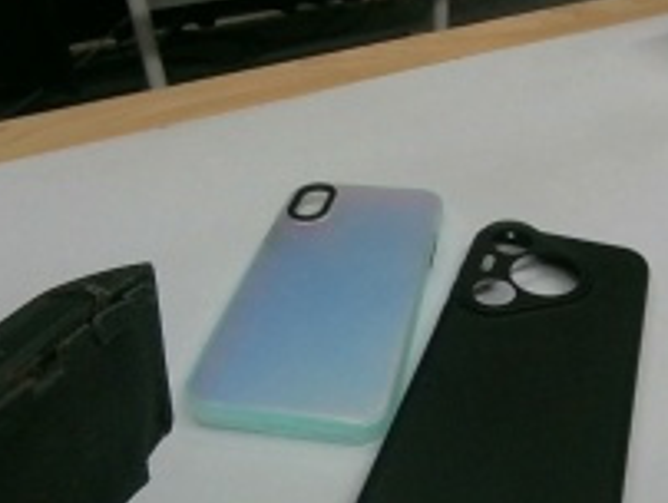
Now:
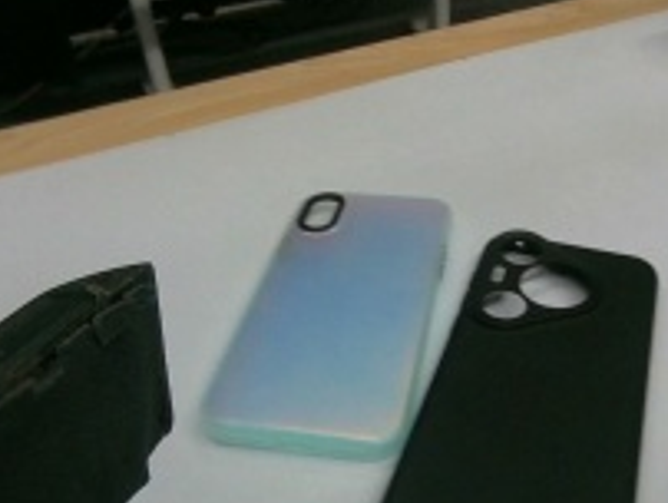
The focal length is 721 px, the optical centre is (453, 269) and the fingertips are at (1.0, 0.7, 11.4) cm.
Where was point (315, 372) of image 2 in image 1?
[302, 356]
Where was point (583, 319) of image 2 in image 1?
[572, 306]
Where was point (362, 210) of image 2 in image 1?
[353, 200]
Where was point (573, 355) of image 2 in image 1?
[562, 342]
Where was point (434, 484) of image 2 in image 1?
[419, 466]
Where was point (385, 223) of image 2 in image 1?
[376, 213]
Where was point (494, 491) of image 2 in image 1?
[479, 473]
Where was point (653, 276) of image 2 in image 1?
[643, 266]
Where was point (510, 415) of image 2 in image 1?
[497, 399]
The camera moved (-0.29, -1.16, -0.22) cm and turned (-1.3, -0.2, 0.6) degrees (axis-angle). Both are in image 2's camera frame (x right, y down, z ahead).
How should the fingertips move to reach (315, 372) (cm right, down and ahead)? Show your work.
Same point in image 1: (302, 356)
Lens distortion: small
With the camera's turn undone = (302, 356) rotated by (1.3, 0.2, -0.6) degrees = (306, 341)
Parallax in y = 341 − 372 = -31 px
Pixels from centre = 341 − 269 = 72 px
Depth = (focal length × move down − pixels from centre × move ahead) / parallax = (721 × (-1.16) − 72 × (-0.22)) / (-31) = (-836.36 − (-15.84)) / (-31) = -820.52 / (-31) = 26.5 cm
Right of the camera = (x − centre x) × depth / focal length = (315 − 453) × 26.5 / 721 = -5.1 cm
Down from the camera = (y − centre y) × depth / focal length = (372 − 269) × 26.5 / 721 = 3.8 cm
Offset = (right, down, depth) − fingertips = (-5.1, 3.8, 26.5) − (1.0, 0.7, 11.4) = (-6.1, 3.1, 15.1) cm
Between the fingers? no
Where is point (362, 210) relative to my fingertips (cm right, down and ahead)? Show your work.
Same point in image 1: (353, 200)
Lens distortion: small
With the camera's turn undone = (353, 200) rotated by (1.3, 0.2, -0.6) degrees = (355, 185)
Parallax in y = 185 − 210 = -25 px
Pixels from centre = 185 − 269 = -84 px
Depth = (focal length × move down − pixels from centre × move ahead) / parallax = (721 × (-1.16) − (-84) × (-0.22)) / (-25) = (-836.36 − 18.48) / (-25) = -854.84 / (-25) = 34.2 cm
Right of the camera = (x − centre x) × depth / focal length = (362 − 453) × 34.2 / 721 = -4.3 cm
Down from the camera = (y − centre y) × depth / focal length = (210 − 269) × 34.2 / 721 = -2.8 cm
Offset = (right, down, depth) − fingertips = (-4.3, -2.8, 34.2) − (1.0, 0.7, 11.4) = (-5.3, -3.5, 22.8) cm
Between the fingers? no
